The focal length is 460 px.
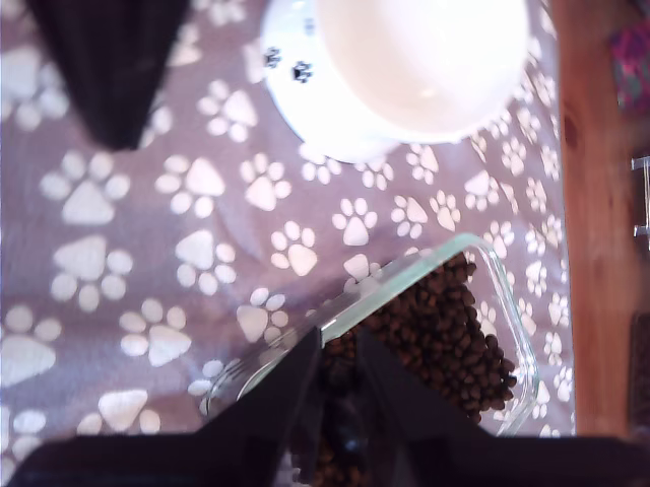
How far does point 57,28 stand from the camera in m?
0.081

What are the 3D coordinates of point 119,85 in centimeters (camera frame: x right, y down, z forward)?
(-4.2, -3.1, 9.0)

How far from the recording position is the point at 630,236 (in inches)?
21.19

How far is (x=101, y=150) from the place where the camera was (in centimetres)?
20.9

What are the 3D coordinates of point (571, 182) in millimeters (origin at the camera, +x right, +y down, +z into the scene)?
(243, -65, 469)

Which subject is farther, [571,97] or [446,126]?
[571,97]

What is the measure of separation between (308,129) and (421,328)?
138mm

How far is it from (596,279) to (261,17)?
41.7 cm

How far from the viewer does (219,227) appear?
23.9cm

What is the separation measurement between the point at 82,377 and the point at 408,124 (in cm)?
19.2

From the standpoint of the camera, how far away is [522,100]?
42.0cm

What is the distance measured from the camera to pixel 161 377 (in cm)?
21.4

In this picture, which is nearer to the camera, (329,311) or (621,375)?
(329,311)

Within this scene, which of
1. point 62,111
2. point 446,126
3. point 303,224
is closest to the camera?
point 62,111

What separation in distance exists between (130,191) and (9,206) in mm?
47

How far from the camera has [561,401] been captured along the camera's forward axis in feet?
1.353

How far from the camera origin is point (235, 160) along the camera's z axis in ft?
0.809
